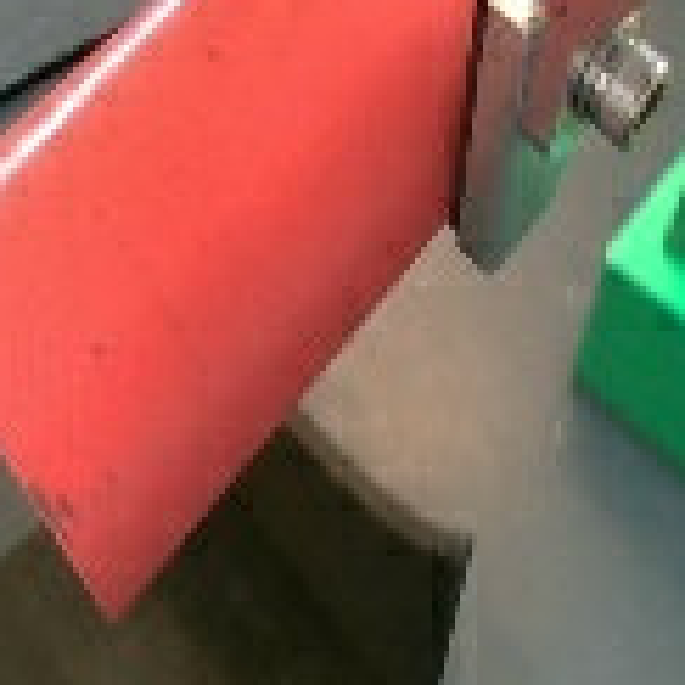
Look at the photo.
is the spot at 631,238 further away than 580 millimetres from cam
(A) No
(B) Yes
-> (A) No
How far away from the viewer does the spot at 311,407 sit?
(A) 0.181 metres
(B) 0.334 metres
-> (B) 0.334 metres
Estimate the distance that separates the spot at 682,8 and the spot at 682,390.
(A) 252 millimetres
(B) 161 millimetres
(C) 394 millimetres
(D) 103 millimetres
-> (A) 252 millimetres
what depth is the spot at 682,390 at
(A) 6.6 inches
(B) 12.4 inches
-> (B) 12.4 inches
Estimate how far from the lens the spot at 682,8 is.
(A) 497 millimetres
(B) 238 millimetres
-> (A) 497 millimetres
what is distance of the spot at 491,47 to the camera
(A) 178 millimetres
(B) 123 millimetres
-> (B) 123 millimetres
